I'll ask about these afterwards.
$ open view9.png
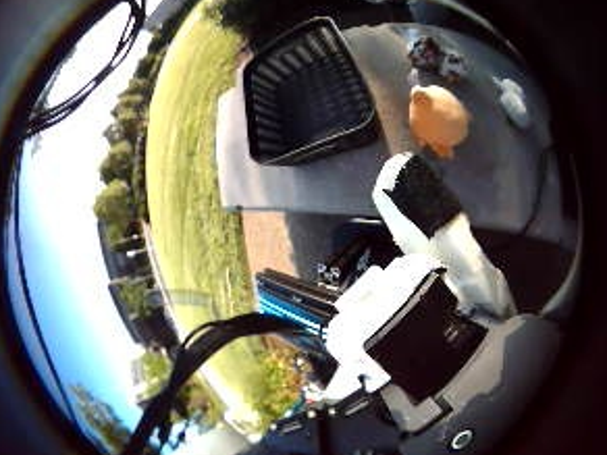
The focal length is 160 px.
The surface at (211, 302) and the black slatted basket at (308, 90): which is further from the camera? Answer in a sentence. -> My answer is the surface at (211, 302).
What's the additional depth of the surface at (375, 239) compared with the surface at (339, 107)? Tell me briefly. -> 214 millimetres, approximately.
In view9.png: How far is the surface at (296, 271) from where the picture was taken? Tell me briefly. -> Maybe 1301 millimetres.
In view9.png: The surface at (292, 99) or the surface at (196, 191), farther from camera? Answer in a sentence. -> The surface at (196, 191) sits farther back.
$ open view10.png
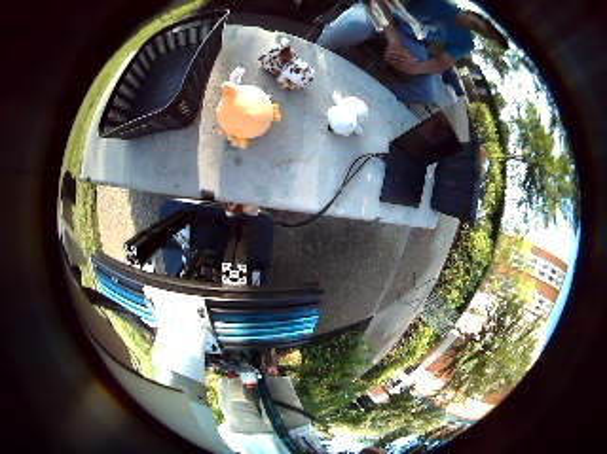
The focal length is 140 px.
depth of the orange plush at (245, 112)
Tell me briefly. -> Looks like 222 millimetres.
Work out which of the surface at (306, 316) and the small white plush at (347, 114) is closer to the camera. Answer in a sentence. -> It looks like the surface at (306, 316) is nearer.
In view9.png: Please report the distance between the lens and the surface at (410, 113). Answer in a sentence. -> It's 225 millimetres away.
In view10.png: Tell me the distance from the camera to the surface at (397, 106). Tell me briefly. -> Somewhere near 516 millimetres.
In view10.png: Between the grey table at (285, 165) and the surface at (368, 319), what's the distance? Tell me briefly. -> Just about 2447 millimetres.
